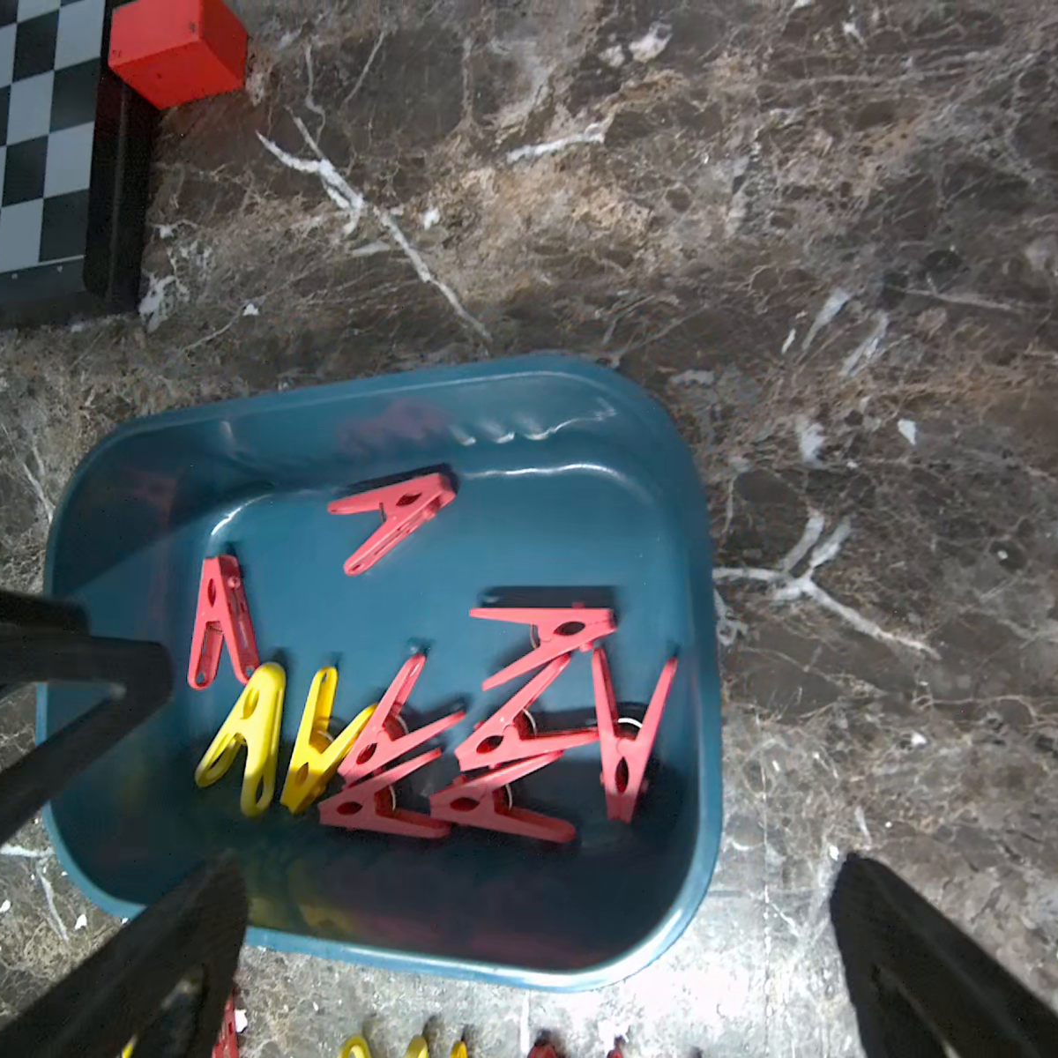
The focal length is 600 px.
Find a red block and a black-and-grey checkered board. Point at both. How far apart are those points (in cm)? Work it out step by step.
Red block: at (177, 46), depth ≈ 28.2 cm
Black-and-grey checkered board: at (10, 157), depth ≈ 30.9 cm
Difference in the image plane ≈ 10.9 cm
Depth difference = 30.9 - 28.2 = 2.7 cm
Distance = √(difference in the image plane² + depth difference²) = √(10.9² + 2.7²) = 11.2 cm
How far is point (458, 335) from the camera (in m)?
0.26
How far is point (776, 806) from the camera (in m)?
0.21
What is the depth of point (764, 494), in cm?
21.6
